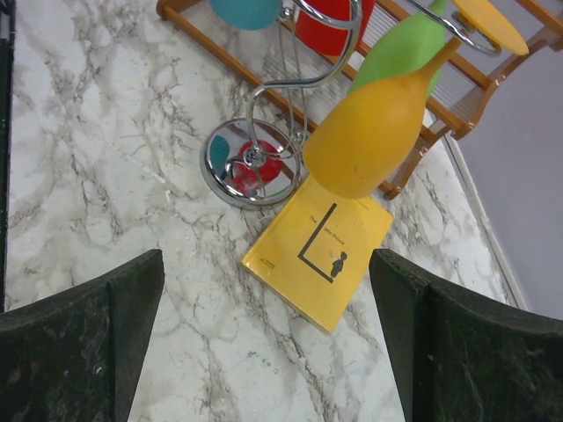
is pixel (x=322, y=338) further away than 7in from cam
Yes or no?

yes

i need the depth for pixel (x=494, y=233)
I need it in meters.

0.635m

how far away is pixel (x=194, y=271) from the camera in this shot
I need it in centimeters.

43.1cm

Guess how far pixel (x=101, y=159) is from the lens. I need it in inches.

17.7in

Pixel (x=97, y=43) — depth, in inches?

20.3in

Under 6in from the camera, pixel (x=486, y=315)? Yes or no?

yes

